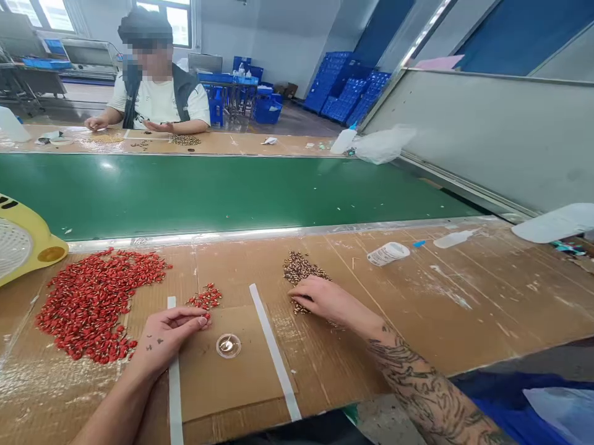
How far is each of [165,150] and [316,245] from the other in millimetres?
853

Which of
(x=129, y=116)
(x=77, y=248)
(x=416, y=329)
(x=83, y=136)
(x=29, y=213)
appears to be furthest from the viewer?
(x=129, y=116)

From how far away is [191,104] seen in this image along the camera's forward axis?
0.93 metres

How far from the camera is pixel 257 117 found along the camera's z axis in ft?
11.39

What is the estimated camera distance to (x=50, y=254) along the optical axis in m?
0.25

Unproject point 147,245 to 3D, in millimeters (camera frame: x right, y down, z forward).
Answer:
(-350, 77, 381)

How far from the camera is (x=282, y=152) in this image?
1.05m

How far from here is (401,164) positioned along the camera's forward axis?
4.406 feet

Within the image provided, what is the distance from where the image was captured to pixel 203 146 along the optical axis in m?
0.88

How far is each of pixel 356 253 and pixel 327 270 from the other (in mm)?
125

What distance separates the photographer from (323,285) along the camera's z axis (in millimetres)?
383

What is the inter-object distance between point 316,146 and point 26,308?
1407mm

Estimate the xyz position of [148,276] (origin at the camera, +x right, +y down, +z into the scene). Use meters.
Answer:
(-0.299, 0.153, 0.330)

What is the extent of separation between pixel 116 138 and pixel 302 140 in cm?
103.9

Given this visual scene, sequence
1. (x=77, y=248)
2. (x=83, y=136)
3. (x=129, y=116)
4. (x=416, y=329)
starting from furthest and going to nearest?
(x=129, y=116) > (x=83, y=136) > (x=416, y=329) > (x=77, y=248)

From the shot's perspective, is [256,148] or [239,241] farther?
[256,148]

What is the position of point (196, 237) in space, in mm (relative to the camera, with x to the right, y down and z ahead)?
(-255, 53, 455)

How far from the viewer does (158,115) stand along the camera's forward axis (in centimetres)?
89.5

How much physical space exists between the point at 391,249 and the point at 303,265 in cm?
21.2

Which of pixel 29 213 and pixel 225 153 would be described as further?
pixel 225 153

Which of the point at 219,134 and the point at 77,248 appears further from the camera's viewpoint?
the point at 219,134

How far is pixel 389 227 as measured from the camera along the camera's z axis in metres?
0.78

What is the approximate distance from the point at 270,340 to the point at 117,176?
47.85 inches
